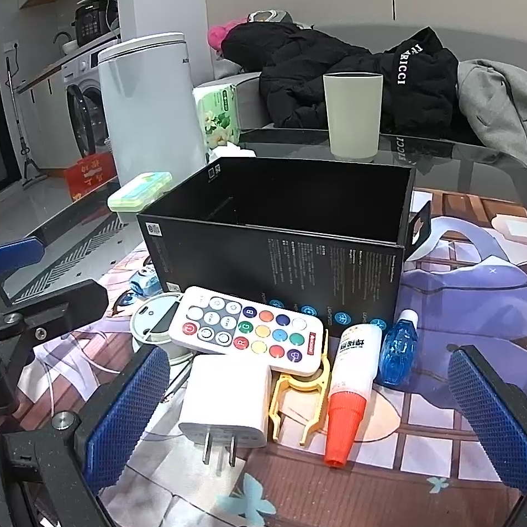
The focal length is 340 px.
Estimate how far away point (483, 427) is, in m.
0.079
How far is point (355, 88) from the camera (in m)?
0.406
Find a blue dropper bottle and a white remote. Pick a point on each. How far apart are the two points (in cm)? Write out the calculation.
Blue dropper bottle: pixel (399, 346), depth: about 16.6 cm
White remote: pixel (209, 321), depth: about 18.3 cm
Gap in the image plane: about 10.3 cm
Depth gap = 18.3 - 16.6 = 1.7 cm
Distance = sqrt(gap in the image plane^2 + depth gap^2) = sqrt(10.3^2 + 1.7^2) = 10.4 cm
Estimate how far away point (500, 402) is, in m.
0.074
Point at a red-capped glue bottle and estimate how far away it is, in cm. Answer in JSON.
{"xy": [356, 363], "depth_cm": 17.1}
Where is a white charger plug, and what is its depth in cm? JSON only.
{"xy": [224, 408], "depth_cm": 14.3}
